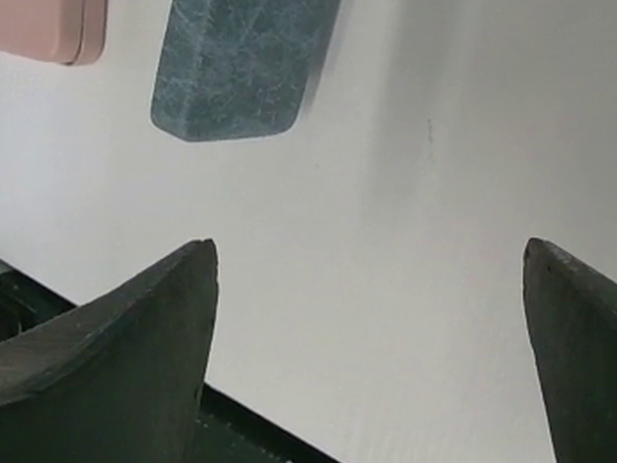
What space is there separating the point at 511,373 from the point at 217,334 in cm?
16.0

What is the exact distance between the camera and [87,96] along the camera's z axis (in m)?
0.400

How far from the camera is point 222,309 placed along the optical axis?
366mm

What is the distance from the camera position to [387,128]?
287 mm

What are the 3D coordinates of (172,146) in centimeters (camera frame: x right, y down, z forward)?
(-7.1, -4.6, 36.6)

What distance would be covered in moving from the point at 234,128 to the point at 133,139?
141 mm

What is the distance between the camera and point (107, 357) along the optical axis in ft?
0.308

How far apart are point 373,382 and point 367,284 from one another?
4.5 centimetres

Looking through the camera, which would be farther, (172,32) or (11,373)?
(172,32)

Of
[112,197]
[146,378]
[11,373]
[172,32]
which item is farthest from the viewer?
[112,197]

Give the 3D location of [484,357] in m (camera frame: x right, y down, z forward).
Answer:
(0.071, 0.050, 0.282)

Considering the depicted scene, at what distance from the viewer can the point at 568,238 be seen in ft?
0.823

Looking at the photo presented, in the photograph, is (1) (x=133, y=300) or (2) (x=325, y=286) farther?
(2) (x=325, y=286)

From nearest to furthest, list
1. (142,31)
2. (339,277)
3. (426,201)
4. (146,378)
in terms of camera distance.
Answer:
(146,378) → (426,201) → (339,277) → (142,31)

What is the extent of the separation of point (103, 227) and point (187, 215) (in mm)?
70

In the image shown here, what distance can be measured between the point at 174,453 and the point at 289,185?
0.208 metres

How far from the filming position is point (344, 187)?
306 millimetres

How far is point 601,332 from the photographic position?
0.316 feet

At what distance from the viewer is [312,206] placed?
1.044ft

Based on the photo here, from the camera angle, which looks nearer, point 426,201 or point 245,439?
point 426,201

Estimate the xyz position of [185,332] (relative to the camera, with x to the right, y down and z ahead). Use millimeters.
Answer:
(-22, 18, 130)

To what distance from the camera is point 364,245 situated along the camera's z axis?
30.5cm
